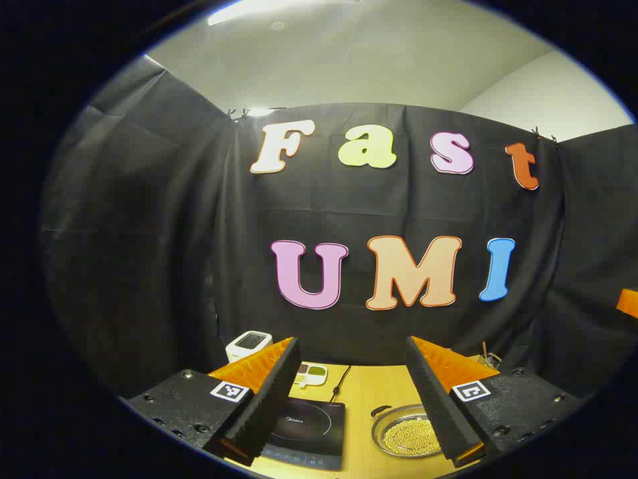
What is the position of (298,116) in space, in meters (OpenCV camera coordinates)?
(-0.125, -0.659, 0.851)

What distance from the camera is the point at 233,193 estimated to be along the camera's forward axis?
85.0 centimetres

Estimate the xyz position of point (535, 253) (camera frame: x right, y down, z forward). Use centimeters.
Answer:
(81.6, 5.8, 48.8)

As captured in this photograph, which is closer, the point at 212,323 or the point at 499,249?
the point at 499,249

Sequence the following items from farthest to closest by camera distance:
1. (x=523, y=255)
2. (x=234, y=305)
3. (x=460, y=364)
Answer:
1. (x=234, y=305)
2. (x=523, y=255)
3. (x=460, y=364)

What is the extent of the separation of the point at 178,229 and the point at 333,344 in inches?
30.36

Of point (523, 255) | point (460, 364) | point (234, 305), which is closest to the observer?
point (460, 364)

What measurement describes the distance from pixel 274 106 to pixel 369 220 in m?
0.916

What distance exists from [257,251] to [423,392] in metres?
0.775

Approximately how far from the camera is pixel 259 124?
2.930 feet

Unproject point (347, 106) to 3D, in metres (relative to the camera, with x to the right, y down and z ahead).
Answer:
(0.103, -0.704, 0.802)

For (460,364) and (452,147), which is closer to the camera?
(460,364)

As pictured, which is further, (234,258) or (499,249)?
(234,258)

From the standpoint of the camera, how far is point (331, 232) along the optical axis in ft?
2.381

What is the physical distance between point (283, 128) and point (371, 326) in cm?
101.2

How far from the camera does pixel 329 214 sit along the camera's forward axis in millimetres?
733

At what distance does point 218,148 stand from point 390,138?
783 mm

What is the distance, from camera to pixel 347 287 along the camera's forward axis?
70.5cm

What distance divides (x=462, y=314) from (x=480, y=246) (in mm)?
300

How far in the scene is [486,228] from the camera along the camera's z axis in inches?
23.22

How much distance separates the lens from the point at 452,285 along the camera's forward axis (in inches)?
24.59

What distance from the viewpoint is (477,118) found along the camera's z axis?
0.589 meters

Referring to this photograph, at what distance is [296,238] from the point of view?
753mm
